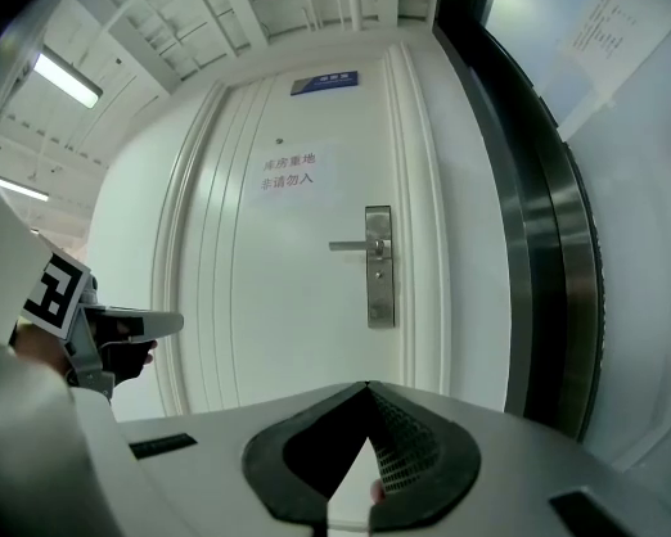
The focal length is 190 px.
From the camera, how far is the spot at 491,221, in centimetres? 42.3cm or so.
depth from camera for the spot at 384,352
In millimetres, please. I'd say 464mm.
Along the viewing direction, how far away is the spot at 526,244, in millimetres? Roughly 336mm.
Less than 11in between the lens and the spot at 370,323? No
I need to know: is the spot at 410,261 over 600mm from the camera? No
